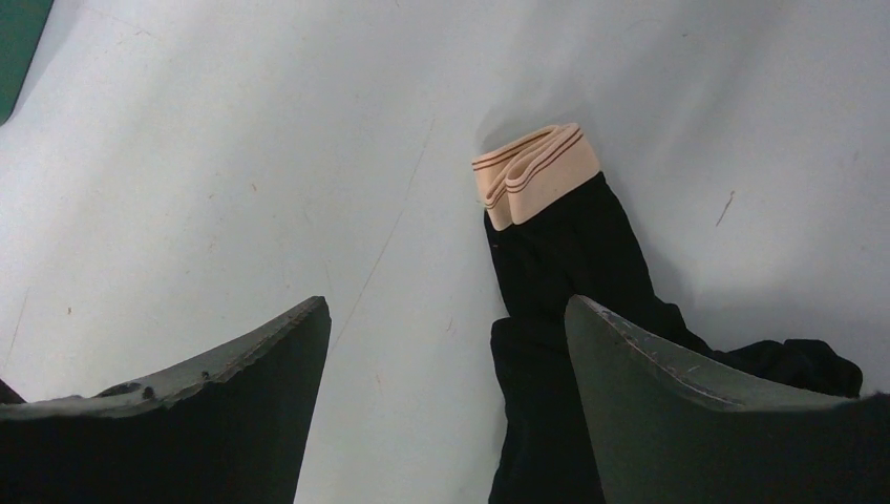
| required lateral move for the black garment located at column 567, row 254 | right |
| axial distance tip to the black garment located at column 567, row 254 | 9 cm |
